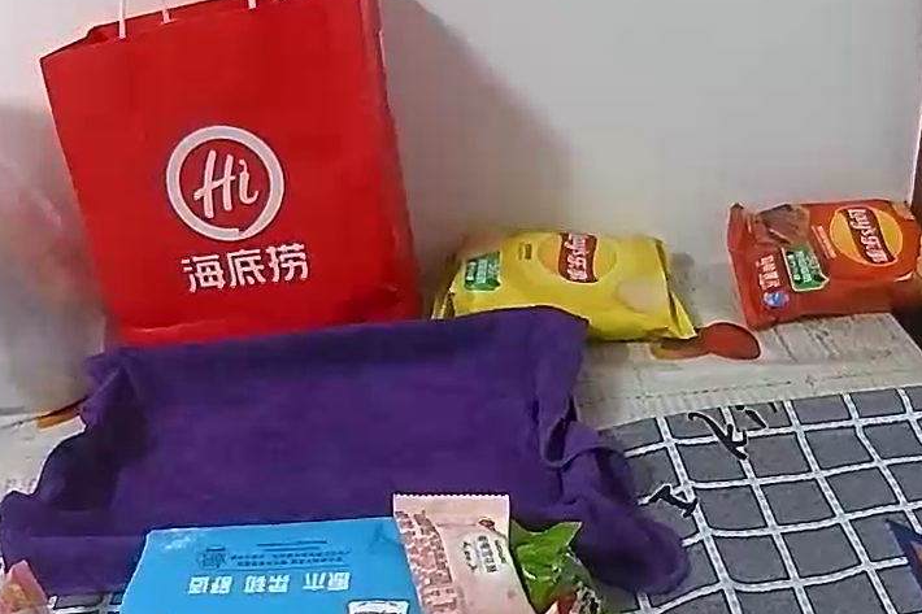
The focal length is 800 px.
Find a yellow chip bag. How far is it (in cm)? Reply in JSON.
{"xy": [612, 283], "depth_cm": 59.3}
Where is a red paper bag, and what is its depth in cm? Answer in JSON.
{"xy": [230, 148], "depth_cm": 47.6}
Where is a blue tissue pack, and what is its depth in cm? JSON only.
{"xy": [323, 600], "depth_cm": 33.3}
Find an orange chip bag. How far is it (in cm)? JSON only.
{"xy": [843, 253], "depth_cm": 61.4}
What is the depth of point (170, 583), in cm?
34.0
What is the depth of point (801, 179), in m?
0.66
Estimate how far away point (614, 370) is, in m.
0.56
